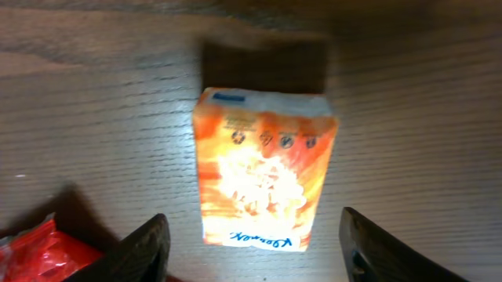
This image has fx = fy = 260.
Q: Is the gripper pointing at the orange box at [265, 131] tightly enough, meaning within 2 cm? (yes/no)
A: no
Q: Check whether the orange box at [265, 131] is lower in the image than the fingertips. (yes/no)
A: no
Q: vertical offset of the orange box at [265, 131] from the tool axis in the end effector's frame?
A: up 3.8 cm
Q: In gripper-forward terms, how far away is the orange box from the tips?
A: 0.7 cm
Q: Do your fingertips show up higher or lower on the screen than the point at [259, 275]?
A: higher
